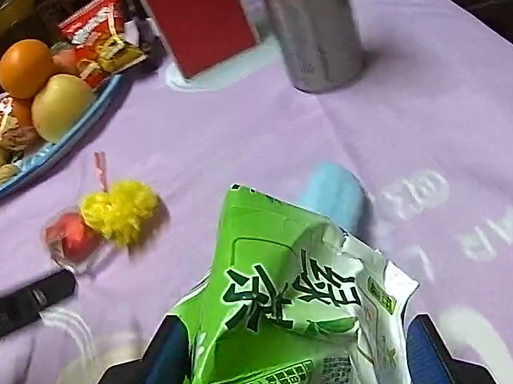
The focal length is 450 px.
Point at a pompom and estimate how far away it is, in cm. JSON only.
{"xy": [117, 213], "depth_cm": 30.4}
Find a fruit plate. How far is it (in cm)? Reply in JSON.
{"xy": [36, 164], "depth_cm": 41.5}
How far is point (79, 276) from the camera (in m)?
0.317
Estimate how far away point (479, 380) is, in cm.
7.9
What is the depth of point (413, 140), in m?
0.309
